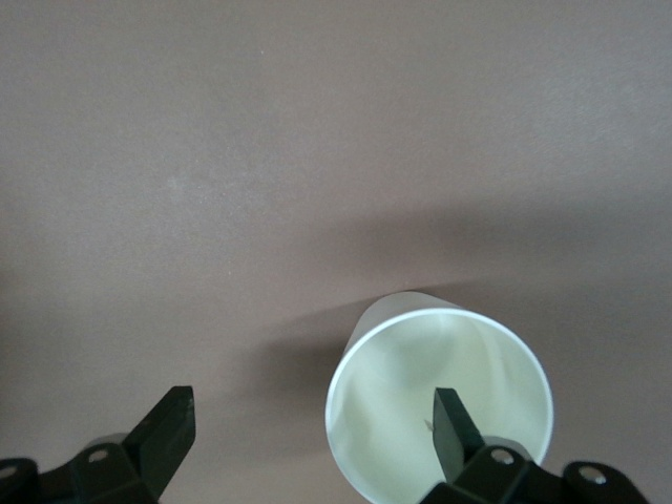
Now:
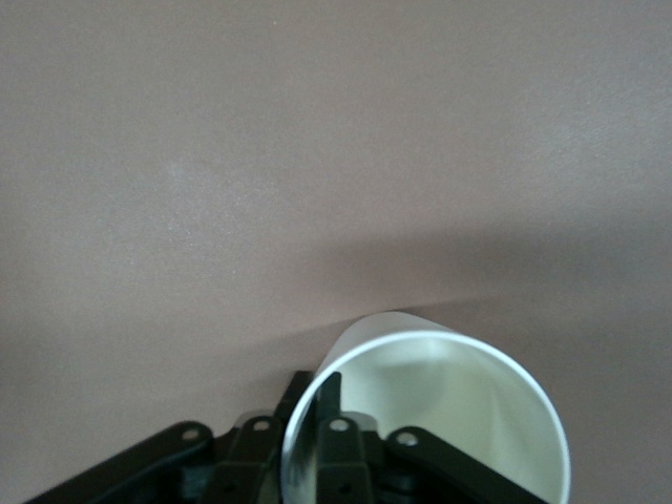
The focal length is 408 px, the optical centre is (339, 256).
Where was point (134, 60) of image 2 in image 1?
[137, 85]
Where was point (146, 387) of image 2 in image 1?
[156, 372]
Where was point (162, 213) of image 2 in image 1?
[166, 222]
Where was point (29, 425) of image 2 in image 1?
[57, 405]
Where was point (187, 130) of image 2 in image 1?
[186, 148]
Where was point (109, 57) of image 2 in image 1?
[114, 82]
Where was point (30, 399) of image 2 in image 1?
[56, 383]
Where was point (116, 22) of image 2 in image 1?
[119, 51]
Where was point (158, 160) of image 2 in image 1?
[160, 175]
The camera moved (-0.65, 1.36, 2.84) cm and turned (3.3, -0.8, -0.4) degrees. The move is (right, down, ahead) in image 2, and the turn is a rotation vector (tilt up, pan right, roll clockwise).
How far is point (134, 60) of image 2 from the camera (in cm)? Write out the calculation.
In image 1: (137, 85)
Lens distortion: small
Corrected for the turn = (137, 85) rotated by (-3.3, 0.8, 0.4) degrees = (149, 112)
Shift in y = 112 - 60 = 52 px
Pixels from centre = 112 - 256 = -144 px
Depth = (focal length * move down - pixels from centre * move ahead) / shift = (408 * 1.36 - (-144) * 2.84) / 52 = (554.88 - (-408.96)) / 52 = 963.84 / 52 = 18.5 cm
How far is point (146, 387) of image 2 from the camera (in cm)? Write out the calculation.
In image 1: (156, 372)
Lens distortion: small
Corrected for the turn = (156, 372) rotated by (-3.3, 0.8, 0.4) degrees = (159, 396)
Shift in x = 159 - 146 = 13 px
Pixels from centre = 159 - 339 = -180 px
Depth = (focal length * move right - pixels from centre * move ahead) / shift = (408 * (-0.65) - (-180) * 2.84) / 13 = (-265.2 - (-511.2)) / 13 = 246 / 13 = 18.9 cm
